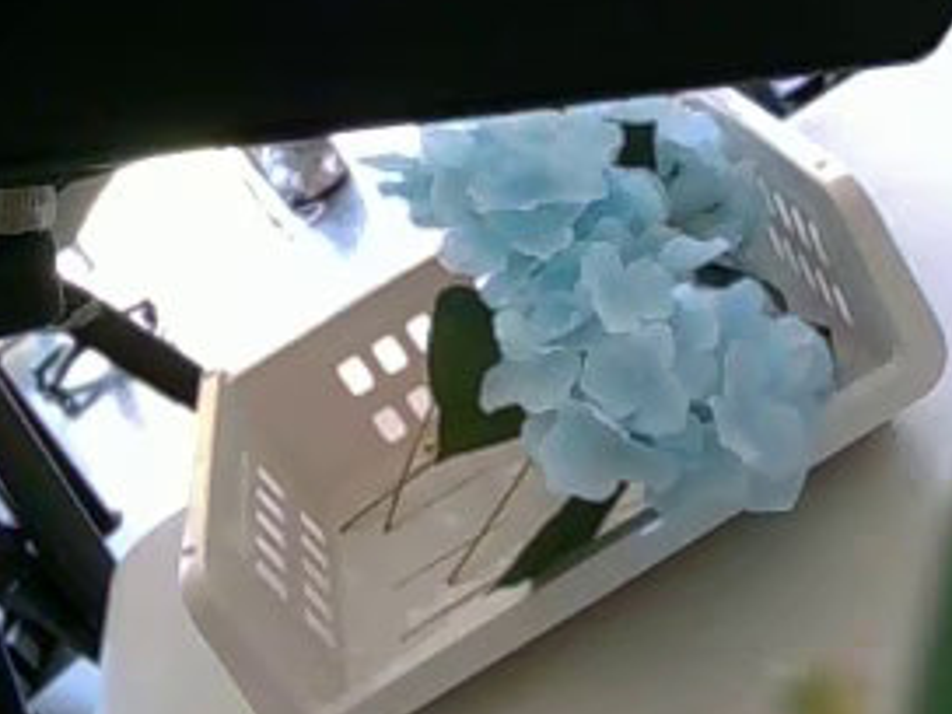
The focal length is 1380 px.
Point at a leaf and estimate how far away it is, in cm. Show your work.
Pixel: (460, 344)
Edges: (466, 284), (480, 445)
Span in pixels = sqrt((480 - 466)**2 + (445 - 284)**2) = 162 px
Actual span ~ 7.7 cm
Distance = focal length * actual span / span in pixels = 1380 * 7.7 / 162 = 65.6 cm
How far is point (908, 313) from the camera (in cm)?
63.3
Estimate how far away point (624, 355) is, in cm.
59.2
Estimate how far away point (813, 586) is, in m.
0.599
